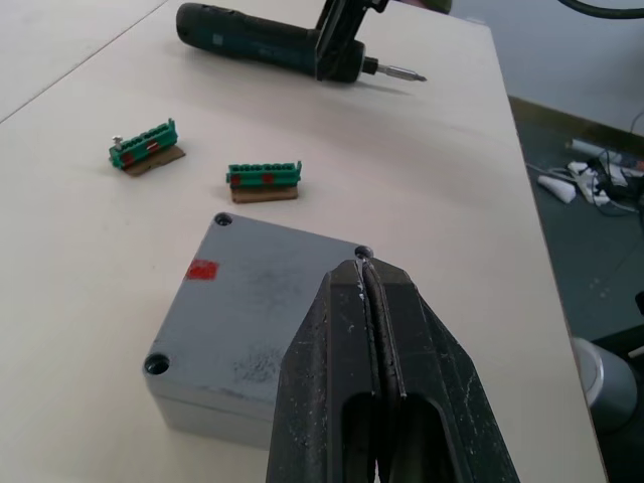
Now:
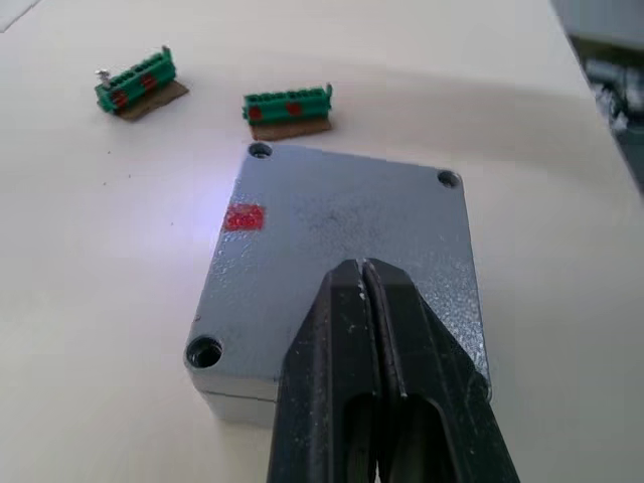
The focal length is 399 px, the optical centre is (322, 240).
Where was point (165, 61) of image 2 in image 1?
[169, 131]
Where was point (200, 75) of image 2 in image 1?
[197, 143]
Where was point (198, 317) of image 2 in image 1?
[157, 339]
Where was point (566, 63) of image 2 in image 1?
[510, 154]
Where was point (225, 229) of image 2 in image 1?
[187, 278]
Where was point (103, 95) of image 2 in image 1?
[114, 155]
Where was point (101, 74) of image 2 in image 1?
[115, 139]
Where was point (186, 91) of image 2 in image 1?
[183, 154]
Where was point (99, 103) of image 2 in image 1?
[110, 159]
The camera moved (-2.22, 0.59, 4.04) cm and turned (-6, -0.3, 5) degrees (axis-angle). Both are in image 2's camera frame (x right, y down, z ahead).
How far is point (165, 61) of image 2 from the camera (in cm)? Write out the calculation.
Same point in image 1: (169, 131)
Lens distortion: small
With the camera's turn undone = (169, 131) rotated by (6, 0.3, -5) degrees = (155, 99)
Parallax in y = 99 - 61 = 38 px
Pixels from centre = 99 - 240 = -141 px
Depth = (focal length × move down - pixels from centre × move ahead) / parallax = (399 × 0.59 - (-141) × 4.04) / 38 = (235.41 - (-569.64)) / 38 = 805.05 / 38 = 21.2 cm
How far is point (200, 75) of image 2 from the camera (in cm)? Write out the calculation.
Same point in image 1: (197, 143)
Lens distortion: small
With the camera's turn undone = (197, 143) rotated by (6, 0.3, -5) degrees = (185, 109)
Parallax in y = 109 - 75 = 34 px
Pixels from centre = 109 - 240 = -131 px
Depth = (focal length × move down - pixels from centre × move ahead) / parallax = (399 × 0.59 - (-131) × 4.04) / 34 = (235.41 - (-529.24)) / 34 = 764.65 / 34 = 22.5 cm
